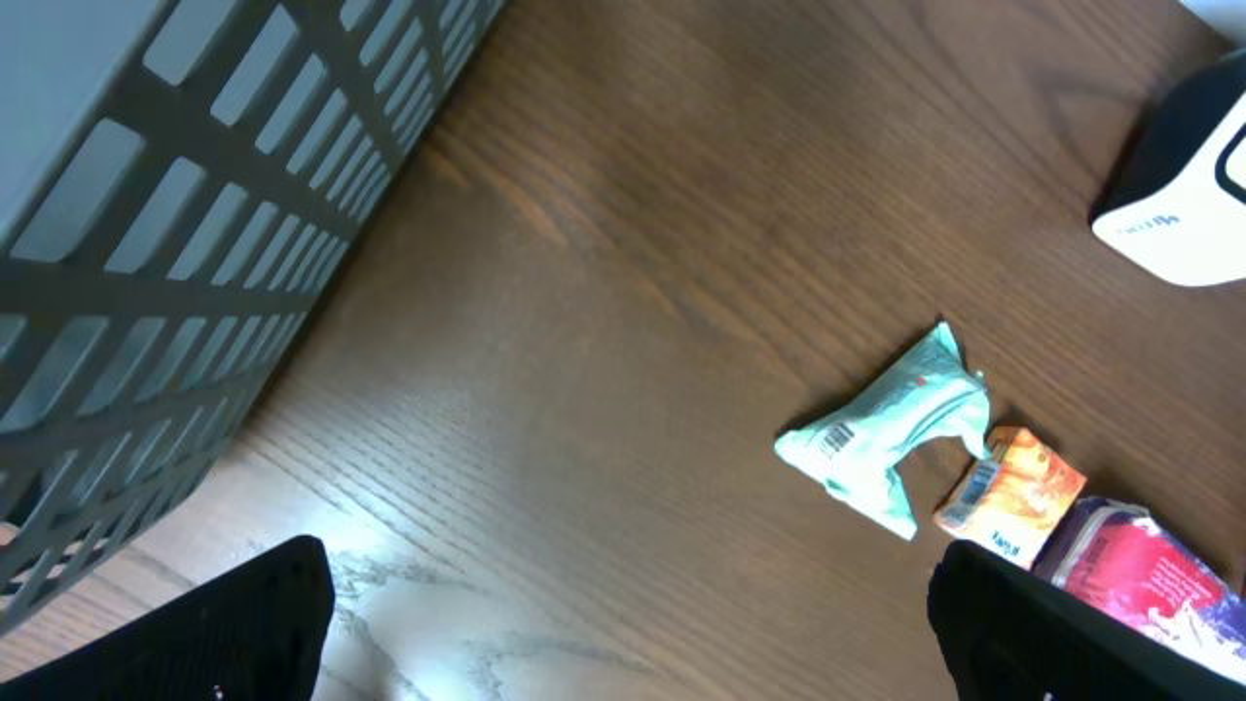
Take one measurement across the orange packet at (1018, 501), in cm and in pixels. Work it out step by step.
Physical span ≈ 5.4 cm
Endpoints: (971, 470), (1053, 525)
Span in pixels = sqrt((1053 - 971)^2 + (525 - 470)^2) = 99 px
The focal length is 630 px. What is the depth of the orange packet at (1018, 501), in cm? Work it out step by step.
Depth = focal length * physical span / span in pixels = 630 * 5.4 / 99 = 34.4 cm
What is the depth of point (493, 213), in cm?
34.2
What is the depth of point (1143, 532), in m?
0.349
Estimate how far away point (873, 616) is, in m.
0.382
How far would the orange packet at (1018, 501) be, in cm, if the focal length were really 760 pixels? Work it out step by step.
Depth = focal length * physical span / span in pixels = 760 * 5.4 / 99 = 41.5 cm
